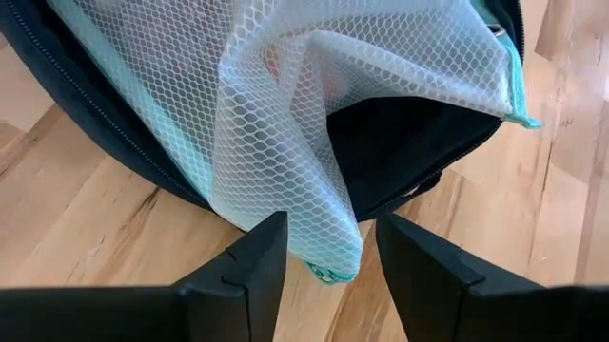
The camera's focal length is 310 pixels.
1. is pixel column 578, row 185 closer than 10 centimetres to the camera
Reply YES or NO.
NO
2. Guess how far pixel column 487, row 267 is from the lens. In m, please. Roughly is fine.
0.07 metres
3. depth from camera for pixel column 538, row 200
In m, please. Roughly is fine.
0.26 metres
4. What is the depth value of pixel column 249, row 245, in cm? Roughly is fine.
8 centimetres
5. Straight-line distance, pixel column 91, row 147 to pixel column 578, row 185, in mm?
393 millimetres
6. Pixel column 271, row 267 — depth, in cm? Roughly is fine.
8 centimetres
